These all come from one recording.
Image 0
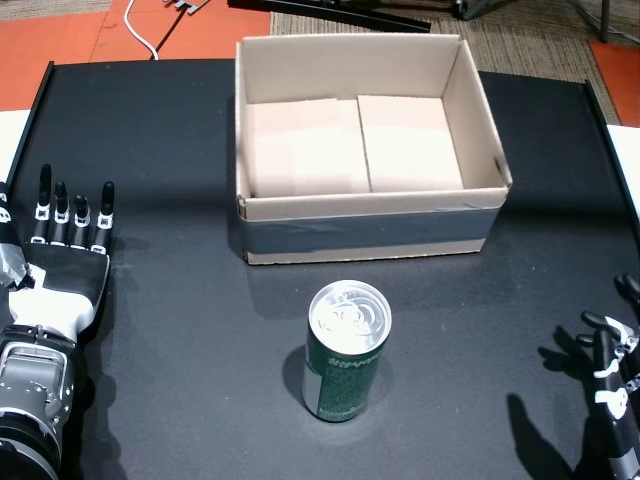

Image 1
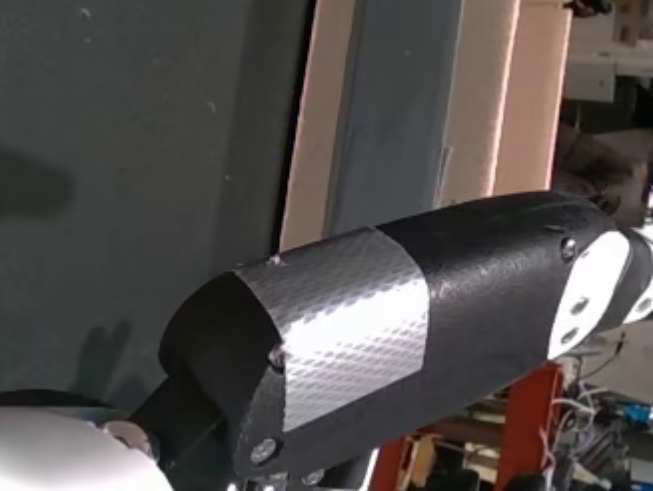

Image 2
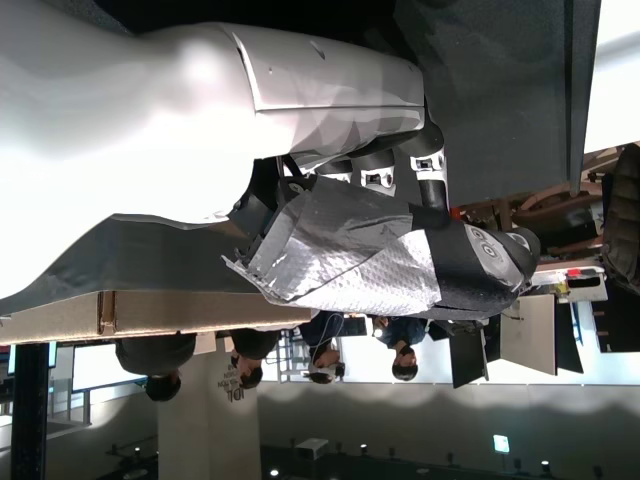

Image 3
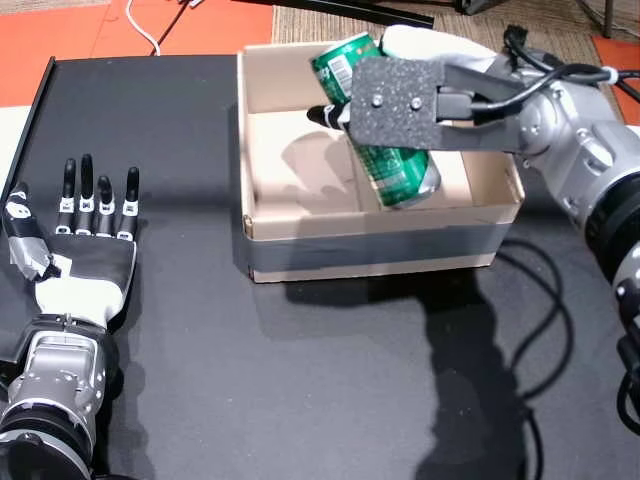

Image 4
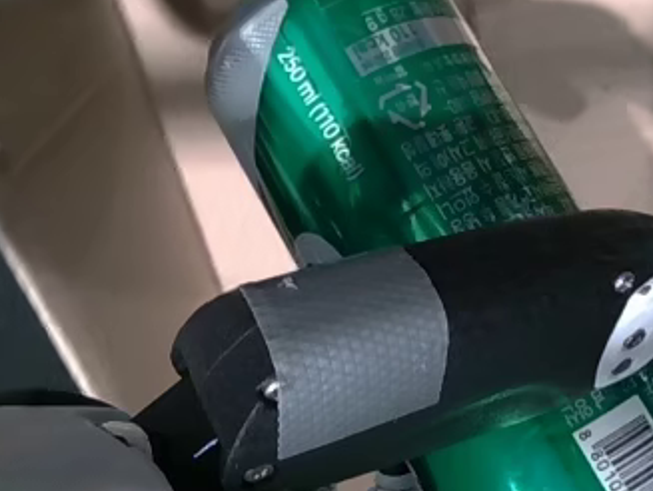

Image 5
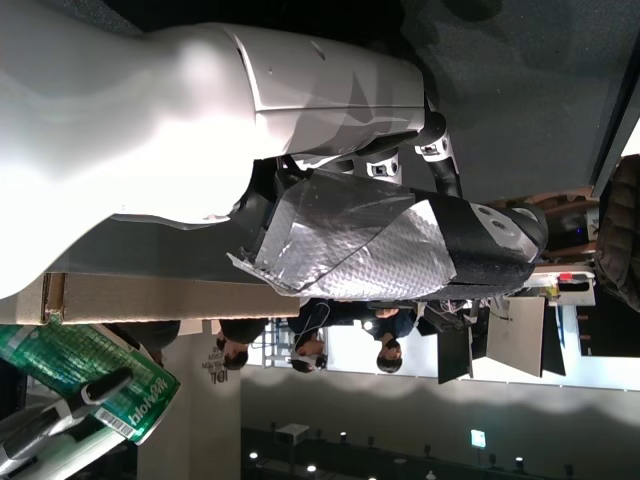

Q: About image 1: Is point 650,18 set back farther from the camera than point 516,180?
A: Yes.
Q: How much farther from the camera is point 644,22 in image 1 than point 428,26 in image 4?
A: 377.1 centimetres.
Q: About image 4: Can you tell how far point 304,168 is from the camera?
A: 16.4 centimetres.
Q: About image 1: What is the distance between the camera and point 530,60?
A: 51.1 centimetres.
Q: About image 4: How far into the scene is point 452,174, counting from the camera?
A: 14.9 centimetres.
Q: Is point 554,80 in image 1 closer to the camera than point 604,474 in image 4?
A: No.
